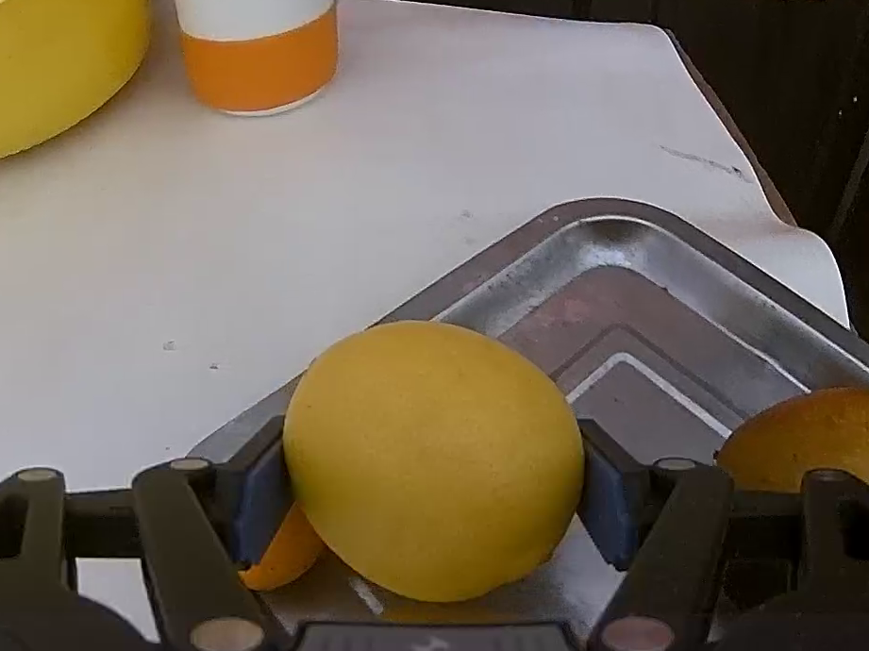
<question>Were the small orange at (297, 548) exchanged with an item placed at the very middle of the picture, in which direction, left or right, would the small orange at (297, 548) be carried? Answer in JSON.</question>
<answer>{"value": "right"}</answer>
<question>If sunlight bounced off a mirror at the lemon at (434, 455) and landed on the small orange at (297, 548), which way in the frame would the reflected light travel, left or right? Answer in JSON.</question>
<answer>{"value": "left"}</answer>
